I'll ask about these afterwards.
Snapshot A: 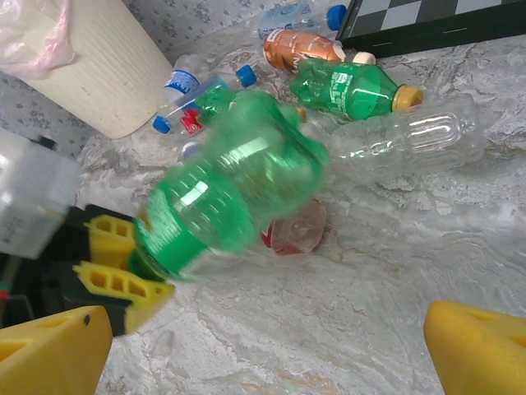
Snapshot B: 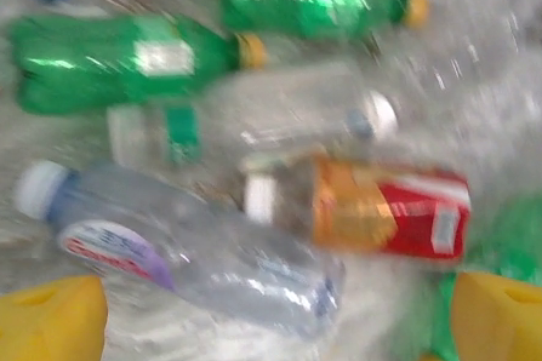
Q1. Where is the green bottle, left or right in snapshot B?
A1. left

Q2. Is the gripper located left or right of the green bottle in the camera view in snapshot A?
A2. left

